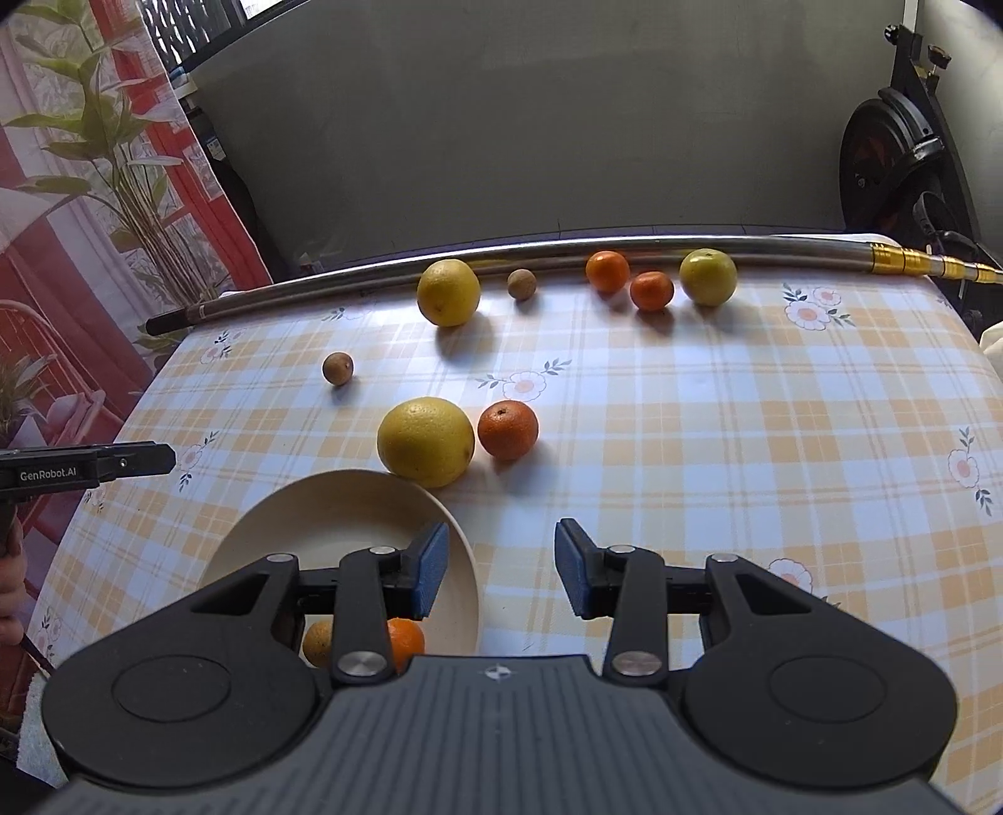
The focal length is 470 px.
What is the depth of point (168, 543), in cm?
31.8
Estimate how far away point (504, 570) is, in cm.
24.9
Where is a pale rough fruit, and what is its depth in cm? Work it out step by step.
Location: (426, 437)
Edge pixels: (383, 420), (470, 459)
Size in the image = sqrt((470 - 383)^2 + (459 - 420)^2) = 95 px
Real size ≈ 5.7 cm
Depth = focal length * real size / size in the image = 470 * 5.7 / 95 = 28.2 cm
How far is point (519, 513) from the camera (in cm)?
27.2
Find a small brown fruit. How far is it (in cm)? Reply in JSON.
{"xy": [339, 366], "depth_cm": 37.6}
